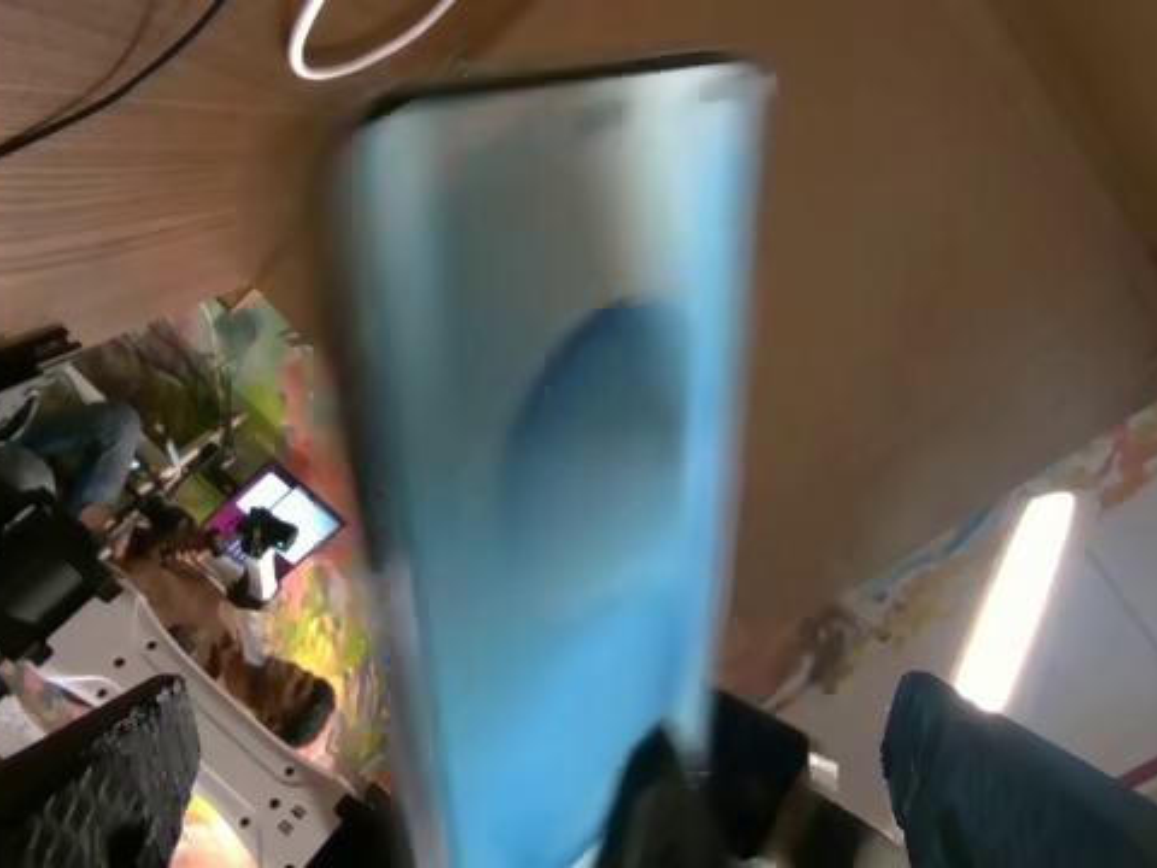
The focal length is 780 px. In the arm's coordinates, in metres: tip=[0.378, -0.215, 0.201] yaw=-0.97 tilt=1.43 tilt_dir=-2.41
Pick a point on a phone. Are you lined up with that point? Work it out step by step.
Phone: pixel (545, 435)
Going straight down, the gripper lands at: (403, 584)
Gap right in the picture ~ 0.021 m
Gap up in the picture ~ -0.016 m (as if seen from straight overhead; perspective puts the point's pixel above the landing spot)
Picture right, in the arm's axes = (cos(yaw), sin(yaw)) = (cos(-0.97), sin(-0.97)) = (0.565, -0.825)
Picture up, in the arm's axes = (-sin(yaw), cos(yaw)) = (0.825, 0.565)
Move = gap right * picture right + gap up * picture up = 0.021 * (0.565, -0.825) + (-0.016) * (0.825, 0.565) = (-0.001, -0.026) m
New position = tip + move = (0.378, -0.215) + (-0.001, -0.026) = (0.377, -0.241) m
Distance to move = sqrt((-0.001)**2 + (-0.026)**2) = 0.026 m
Lined up (within 0.02 m)? 0.026 >= 0.02, so no
